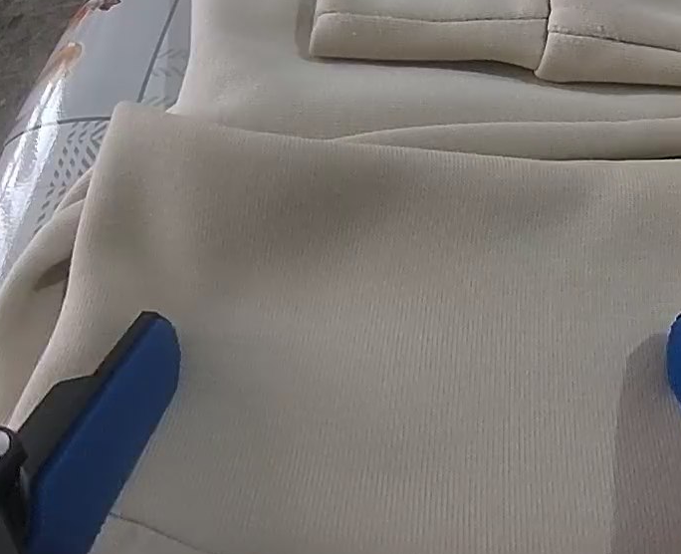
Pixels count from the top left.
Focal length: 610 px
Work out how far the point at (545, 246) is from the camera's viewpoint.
11.8 centimeters.

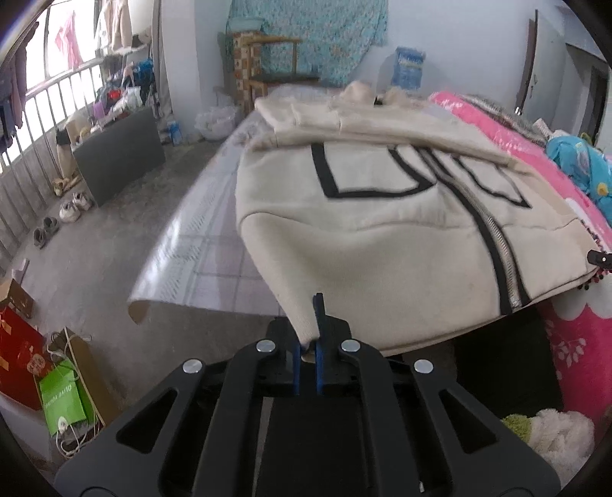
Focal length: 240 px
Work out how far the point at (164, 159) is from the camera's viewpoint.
125.4 centimeters.

